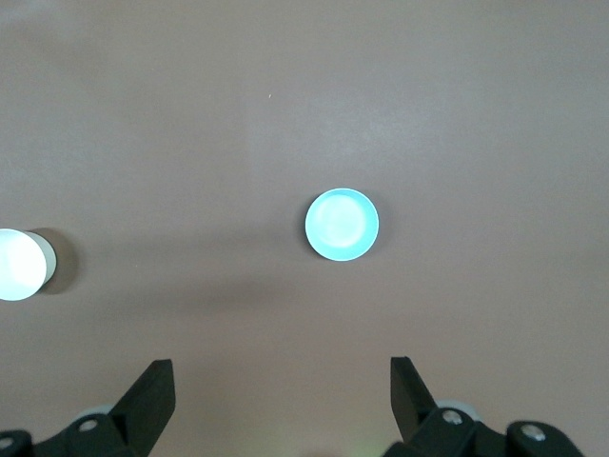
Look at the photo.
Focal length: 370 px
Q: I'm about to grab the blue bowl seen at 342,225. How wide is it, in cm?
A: 12.5 cm
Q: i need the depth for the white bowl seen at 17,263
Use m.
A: 0.610 m
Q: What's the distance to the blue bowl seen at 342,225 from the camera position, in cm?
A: 63.9 cm
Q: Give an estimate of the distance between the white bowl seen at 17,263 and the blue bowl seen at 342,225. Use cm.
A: 54.9 cm
